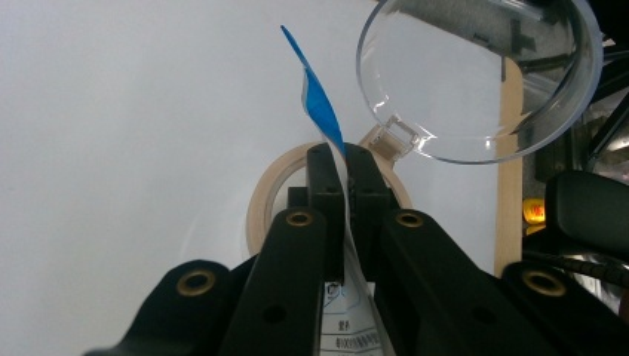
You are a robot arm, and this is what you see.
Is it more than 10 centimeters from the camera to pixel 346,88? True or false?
true
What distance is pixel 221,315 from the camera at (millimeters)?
55 millimeters
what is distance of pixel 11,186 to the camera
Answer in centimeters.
19.8 centimeters
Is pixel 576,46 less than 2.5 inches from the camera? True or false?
false
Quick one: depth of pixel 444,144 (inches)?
5.6 inches
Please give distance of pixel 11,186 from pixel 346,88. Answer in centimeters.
24.7 centimeters
